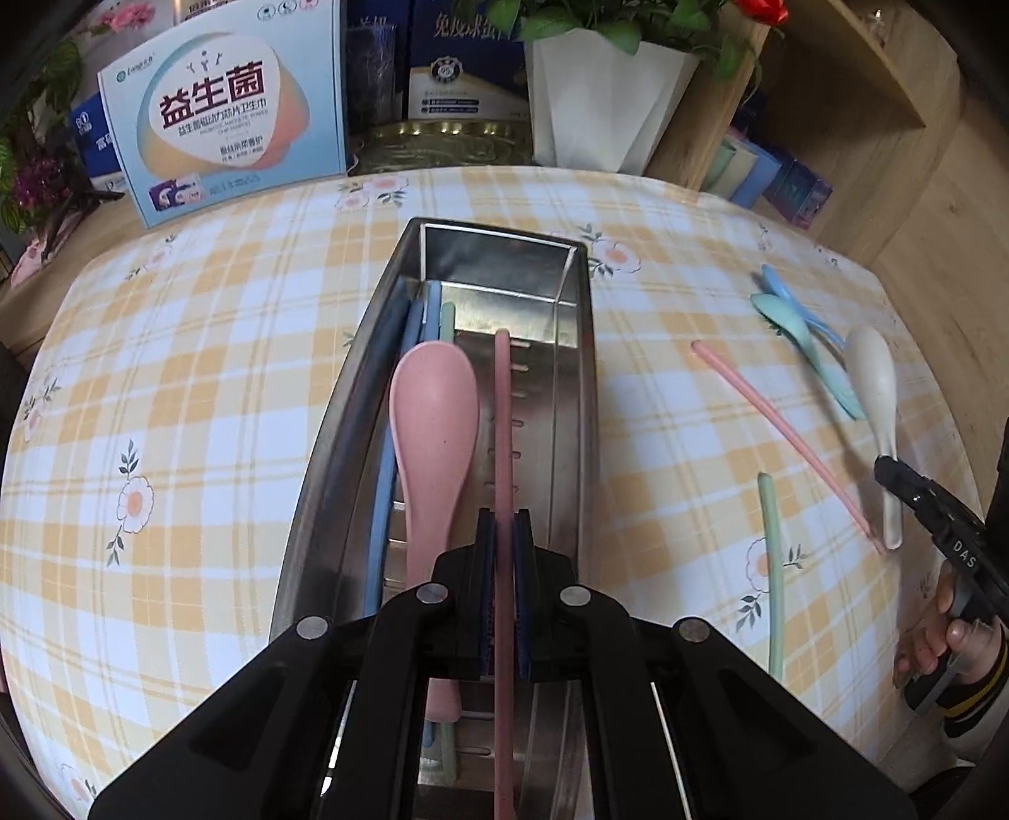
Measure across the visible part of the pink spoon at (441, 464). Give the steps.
Real size ≈ 2.8 cm
Opposite edges: (398, 464), (470, 464)
Apparent size = 470 - 398 = 72 px
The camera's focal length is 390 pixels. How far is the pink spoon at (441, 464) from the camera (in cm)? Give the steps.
Depth = focal length * real size / apparent size = 390 * 2.8 / 72 = 15.2 cm
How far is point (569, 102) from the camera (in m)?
0.264
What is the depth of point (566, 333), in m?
0.180
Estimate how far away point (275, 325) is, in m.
0.190
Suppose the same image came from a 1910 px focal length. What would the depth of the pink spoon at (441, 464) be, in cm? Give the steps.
Depth = focal length * real size / apparent size = 1910 * 2.8 / 72 = 74.3 cm
